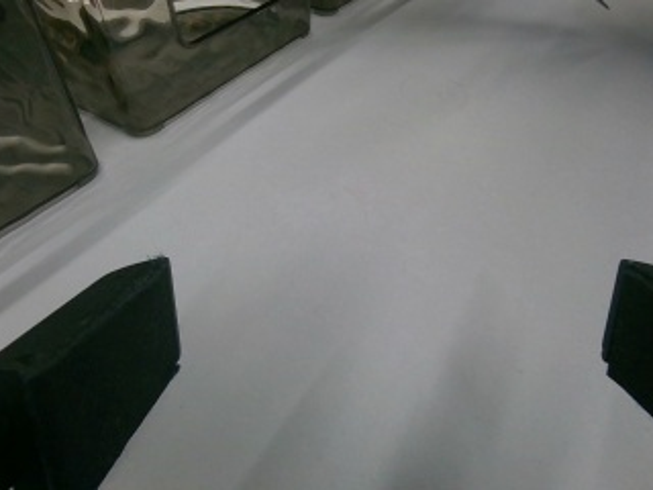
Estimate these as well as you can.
Between the surface at (643, 317) and the surface at (276, 86), the one more in the foreground is the surface at (643, 317).
The surface at (558, 131) lies at roughly 235 mm from the camera.
The surface at (300, 141) sits 222 mm from the camera.
From the lens, the surface at (586, 150) is about 225 mm away.
